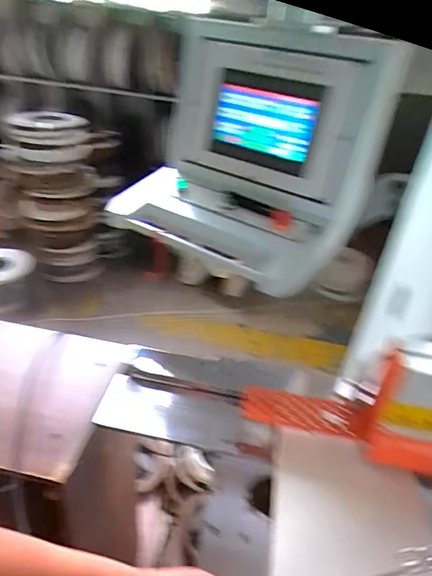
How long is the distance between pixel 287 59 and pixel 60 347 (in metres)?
0.830

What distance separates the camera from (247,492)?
0.818m

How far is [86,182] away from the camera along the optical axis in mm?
2269

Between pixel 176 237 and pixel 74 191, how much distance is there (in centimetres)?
164.5

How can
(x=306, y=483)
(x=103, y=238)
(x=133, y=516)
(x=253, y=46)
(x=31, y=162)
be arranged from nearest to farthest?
(x=306, y=483)
(x=253, y=46)
(x=133, y=516)
(x=31, y=162)
(x=103, y=238)

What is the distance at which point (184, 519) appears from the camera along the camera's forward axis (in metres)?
1.495

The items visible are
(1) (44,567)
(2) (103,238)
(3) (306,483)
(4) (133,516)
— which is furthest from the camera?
(2) (103,238)

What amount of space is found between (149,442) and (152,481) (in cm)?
15.2

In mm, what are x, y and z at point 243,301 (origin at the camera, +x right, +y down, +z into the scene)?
(180, 89, 2667)

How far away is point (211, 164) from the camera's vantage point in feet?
3.359

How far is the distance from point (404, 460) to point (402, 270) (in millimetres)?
638

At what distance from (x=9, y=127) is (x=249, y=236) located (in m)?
2.102

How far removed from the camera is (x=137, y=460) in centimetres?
154.8

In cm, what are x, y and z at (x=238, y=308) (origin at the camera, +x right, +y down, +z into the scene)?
(14.7, 13.3, 266.8)

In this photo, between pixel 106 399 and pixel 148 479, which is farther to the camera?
pixel 148 479

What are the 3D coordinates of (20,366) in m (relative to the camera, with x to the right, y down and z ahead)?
(-0.426, 0.172, 0.881)

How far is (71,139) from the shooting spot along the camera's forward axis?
7.589 feet

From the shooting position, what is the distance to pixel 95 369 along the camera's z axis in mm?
881

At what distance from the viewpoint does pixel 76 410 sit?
0.794 metres

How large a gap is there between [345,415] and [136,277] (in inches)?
87.32

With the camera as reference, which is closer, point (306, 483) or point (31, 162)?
point (306, 483)

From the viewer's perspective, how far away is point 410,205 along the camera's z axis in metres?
1.182

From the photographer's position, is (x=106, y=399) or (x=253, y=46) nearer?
(x=106, y=399)
